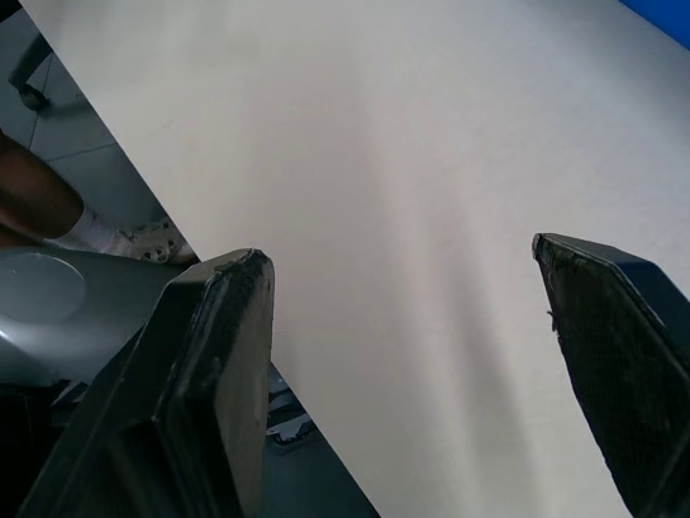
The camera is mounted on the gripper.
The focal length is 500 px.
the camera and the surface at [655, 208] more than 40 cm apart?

no

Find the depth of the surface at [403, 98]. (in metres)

0.218 m

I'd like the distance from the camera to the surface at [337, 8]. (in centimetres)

24.8 cm

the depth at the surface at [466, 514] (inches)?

6.1 in

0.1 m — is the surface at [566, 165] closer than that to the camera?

no

